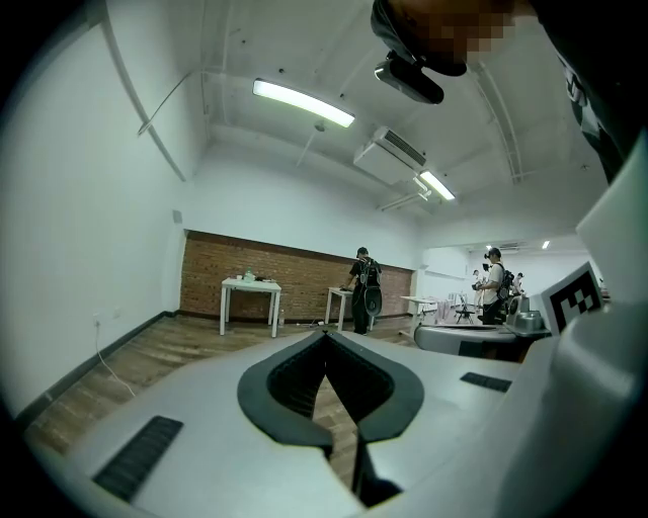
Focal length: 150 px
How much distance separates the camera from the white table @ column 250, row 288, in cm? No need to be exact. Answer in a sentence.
The camera is separated from the white table @ column 250, row 288 by 198 cm.
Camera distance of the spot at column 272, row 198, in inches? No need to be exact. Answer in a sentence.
Relative to the camera, the spot at column 272, row 198 sits at a depth of 104 in.
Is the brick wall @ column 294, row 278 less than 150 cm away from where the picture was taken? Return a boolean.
false
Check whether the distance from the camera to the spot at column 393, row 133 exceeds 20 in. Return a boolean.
true
